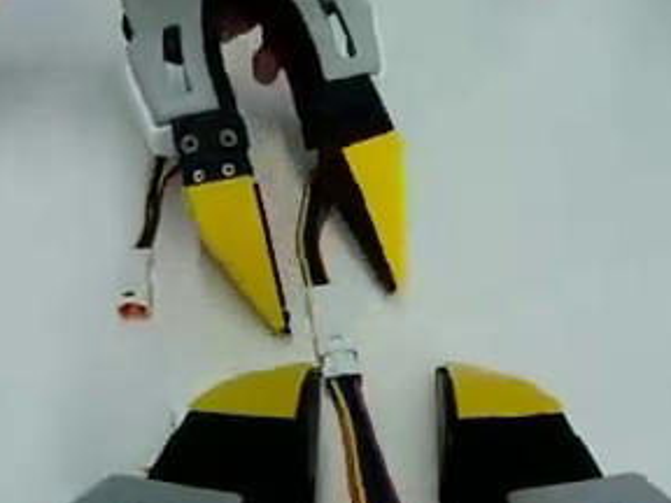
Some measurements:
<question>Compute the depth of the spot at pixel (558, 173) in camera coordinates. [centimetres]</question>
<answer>About 21.5 cm.</answer>
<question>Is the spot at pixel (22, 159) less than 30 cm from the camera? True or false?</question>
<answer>true</answer>
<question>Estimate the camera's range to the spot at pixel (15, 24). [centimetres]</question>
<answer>Around 33.0 cm.</answer>
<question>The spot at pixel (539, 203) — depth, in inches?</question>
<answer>The depth is 7.8 in.</answer>
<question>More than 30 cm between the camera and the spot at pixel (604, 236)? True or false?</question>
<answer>false</answer>
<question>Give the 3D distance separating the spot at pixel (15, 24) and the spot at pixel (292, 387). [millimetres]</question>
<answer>I get 415 mm.</answer>
